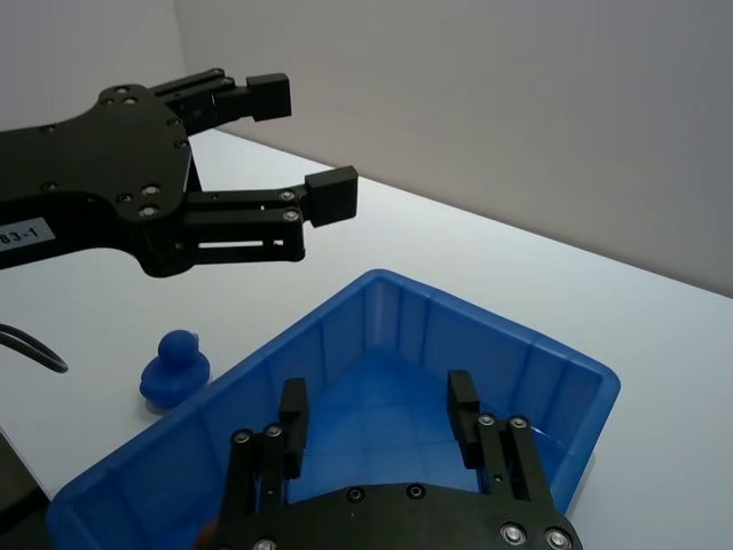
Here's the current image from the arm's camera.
Using depth, how far is the surface at (614,283) from the dark blue doll seen at (175,369) in centimetres? 41.2 cm
Using depth, how far is the surface at (315,350) from the surface at (233,518) in centimetres? 18.3 cm
Using depth, how far is the surface at (176,426) from the surface at (314,39) in centimetres? 56.2 cm
Using depth, how far is the surface at (477,124) from the surface at (635,148) in centimetres? 17.1 cm
Need depth of the surface at (176,426) from the camera. Use centimetres. 22.5 cm
Give the depth of the surface at (614,283) relative to the camera. Use centimetres. 45.2 cm
please estimate depth for the dark blue doll seen at (175,369)
Use centimetres. 31.8 cm
Depth to the surface at (233,518), please. Use centimetres. 11.9 cm
